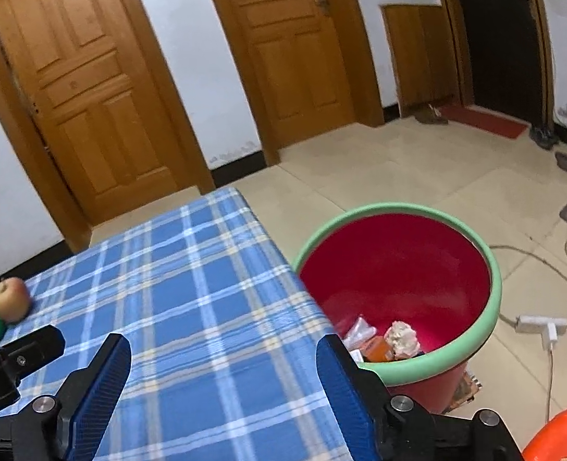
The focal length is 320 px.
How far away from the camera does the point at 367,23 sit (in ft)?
6.11

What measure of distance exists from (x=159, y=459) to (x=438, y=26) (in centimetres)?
297.0

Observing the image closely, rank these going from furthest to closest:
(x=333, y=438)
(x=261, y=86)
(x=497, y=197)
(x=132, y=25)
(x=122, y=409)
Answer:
(x=261, y=86), (x=132, y=25), (x=497, y=197), (x=122, y=409), (x=333, y=438)

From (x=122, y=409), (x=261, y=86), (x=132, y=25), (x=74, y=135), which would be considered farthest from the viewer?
(x=261, y=86)

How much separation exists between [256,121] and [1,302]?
5.685ft

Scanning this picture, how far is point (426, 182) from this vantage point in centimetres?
149.3

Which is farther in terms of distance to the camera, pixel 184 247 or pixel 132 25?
pixel 132 25

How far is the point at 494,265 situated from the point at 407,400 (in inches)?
10.78

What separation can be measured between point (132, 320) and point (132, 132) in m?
1.79

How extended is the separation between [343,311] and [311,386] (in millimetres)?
273

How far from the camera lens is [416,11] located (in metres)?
1.90

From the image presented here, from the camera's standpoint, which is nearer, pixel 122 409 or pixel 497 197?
pixel 122 409

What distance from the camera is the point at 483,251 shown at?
0.30 m

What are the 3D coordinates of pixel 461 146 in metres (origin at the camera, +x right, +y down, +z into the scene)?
(1.135, -0.532, 1.752)

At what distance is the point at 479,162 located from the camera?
1.55 meters

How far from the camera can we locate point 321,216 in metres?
1.44

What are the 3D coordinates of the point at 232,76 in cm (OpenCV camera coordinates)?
(-25.9, -88.3, 167.9)

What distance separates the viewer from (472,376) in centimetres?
42.8

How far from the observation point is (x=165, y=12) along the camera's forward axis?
53.07 inches

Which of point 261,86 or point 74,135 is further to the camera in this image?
point 261,86

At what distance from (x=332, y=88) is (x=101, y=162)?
1700 millimetres

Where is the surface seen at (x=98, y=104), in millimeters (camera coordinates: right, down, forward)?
(-1084, -799, 1611)

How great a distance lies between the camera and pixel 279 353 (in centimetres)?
25.2
